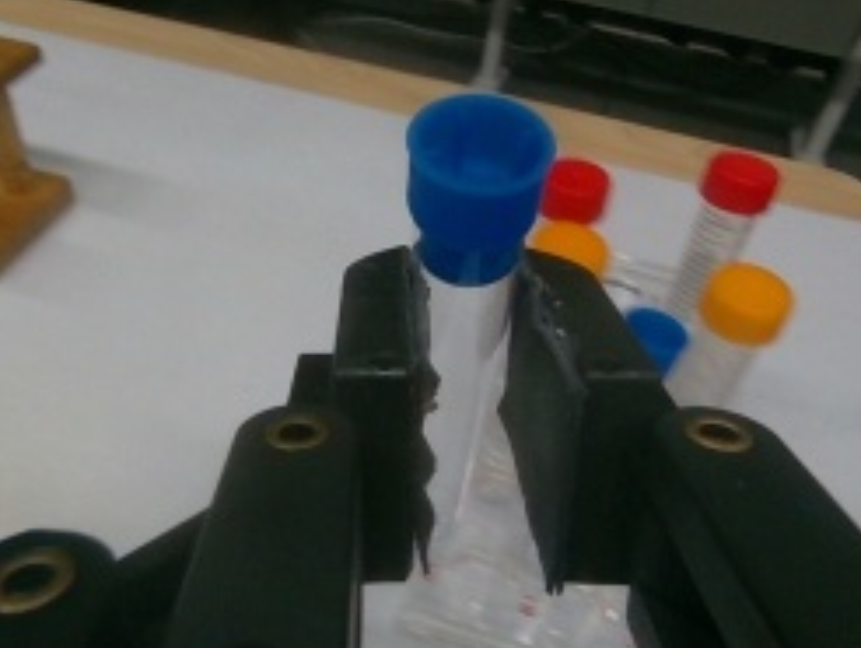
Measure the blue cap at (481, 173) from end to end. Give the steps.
Actual size ≈ 2.0 cm
Endpoints: (481, 96), (481, 281)
Apparent size = 281 - 96 = 185 px
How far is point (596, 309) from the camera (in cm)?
8.5
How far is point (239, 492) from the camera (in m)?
0.060
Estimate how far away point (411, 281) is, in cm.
8.6
